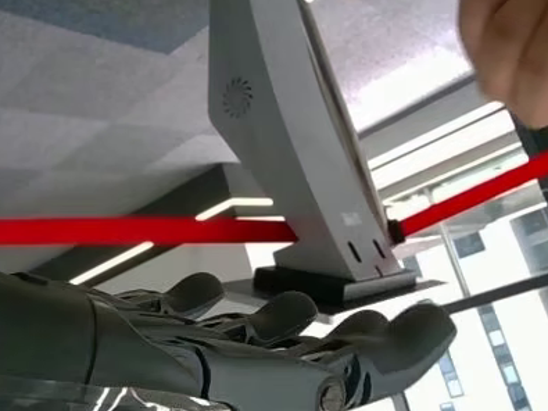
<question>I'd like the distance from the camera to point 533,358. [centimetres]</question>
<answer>About 344 cm</answer>
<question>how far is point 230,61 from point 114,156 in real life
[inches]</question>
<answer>About 63 in</answer>
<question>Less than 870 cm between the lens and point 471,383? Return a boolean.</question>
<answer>True</answer>
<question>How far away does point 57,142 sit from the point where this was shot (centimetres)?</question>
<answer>About 248 cm</answer>
